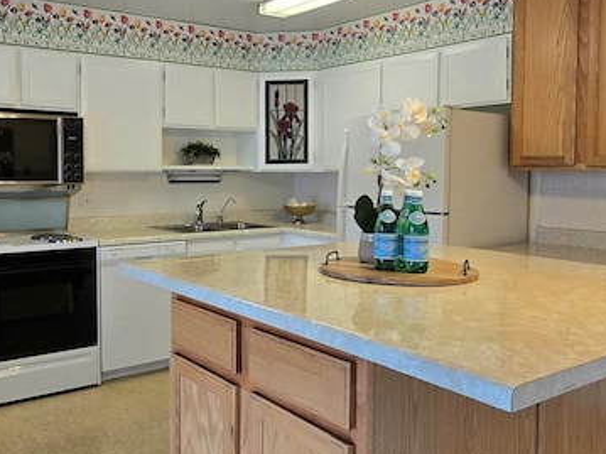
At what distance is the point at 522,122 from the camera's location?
3.64 metres

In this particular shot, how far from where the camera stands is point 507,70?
12.3ft

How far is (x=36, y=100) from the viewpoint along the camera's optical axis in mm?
3808

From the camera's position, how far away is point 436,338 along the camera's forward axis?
1.31 meters

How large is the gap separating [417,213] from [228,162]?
10.9ft

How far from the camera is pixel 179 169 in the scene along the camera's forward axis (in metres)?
4.63

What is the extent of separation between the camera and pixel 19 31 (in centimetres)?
378

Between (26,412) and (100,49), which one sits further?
(100,49)

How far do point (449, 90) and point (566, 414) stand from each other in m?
2.64

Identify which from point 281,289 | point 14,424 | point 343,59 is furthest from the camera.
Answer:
point 343,59

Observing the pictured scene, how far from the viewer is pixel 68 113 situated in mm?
3973

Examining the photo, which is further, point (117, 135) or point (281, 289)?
point (117, 135)

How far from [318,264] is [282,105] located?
2.94 meters

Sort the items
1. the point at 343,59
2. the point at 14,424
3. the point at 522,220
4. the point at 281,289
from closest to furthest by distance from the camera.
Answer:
the point at 281,289 < the point at 14,424 < the point at 522,220 < the point at 343,59

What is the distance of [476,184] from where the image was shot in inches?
144

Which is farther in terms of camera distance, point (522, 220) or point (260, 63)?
point (260, 63)

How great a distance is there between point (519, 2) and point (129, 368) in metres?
3.19

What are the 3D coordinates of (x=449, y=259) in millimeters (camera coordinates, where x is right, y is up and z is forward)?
(543, -119, 2467)

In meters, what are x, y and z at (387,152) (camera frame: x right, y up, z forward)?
(0.25, 0.23, 2.00)

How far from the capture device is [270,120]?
16.3 ft

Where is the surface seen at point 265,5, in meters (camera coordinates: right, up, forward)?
(-0.24, 1.39, 4.01)

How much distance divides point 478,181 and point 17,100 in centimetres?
275

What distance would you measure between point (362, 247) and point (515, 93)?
6.30ft
